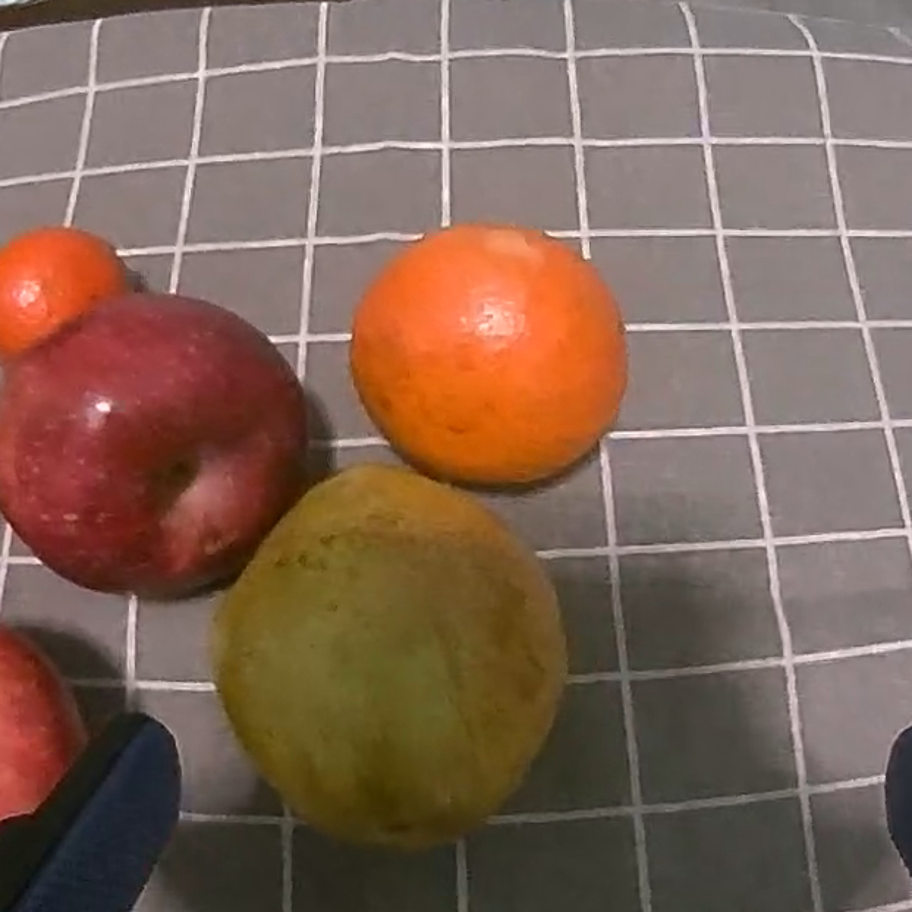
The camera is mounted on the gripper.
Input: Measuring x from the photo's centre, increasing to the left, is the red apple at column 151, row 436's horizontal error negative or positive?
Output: positive
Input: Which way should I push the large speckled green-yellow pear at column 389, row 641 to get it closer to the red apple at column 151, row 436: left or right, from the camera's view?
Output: left
